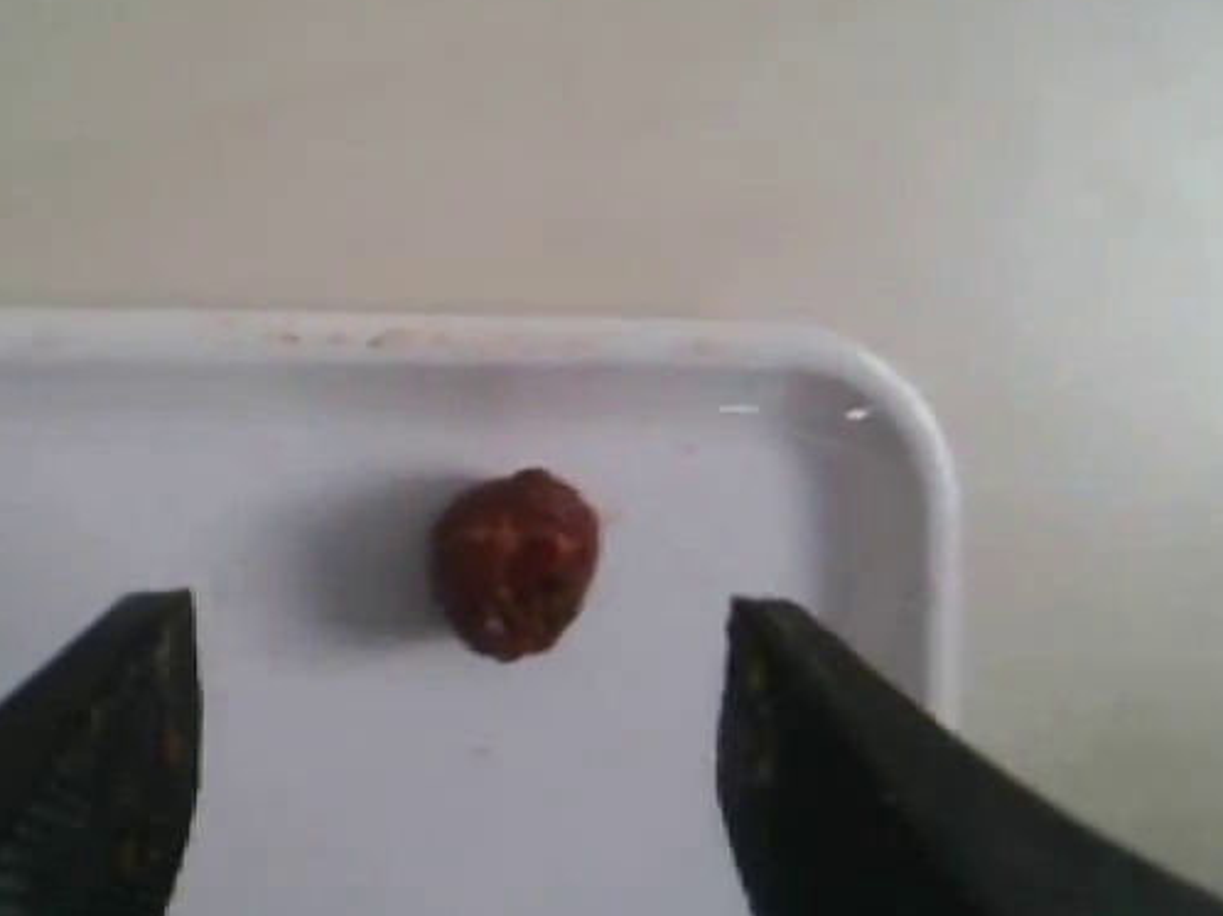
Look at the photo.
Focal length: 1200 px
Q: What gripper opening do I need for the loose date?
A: roughly 26 mm
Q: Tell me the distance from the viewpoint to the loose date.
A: roughly 163 mm
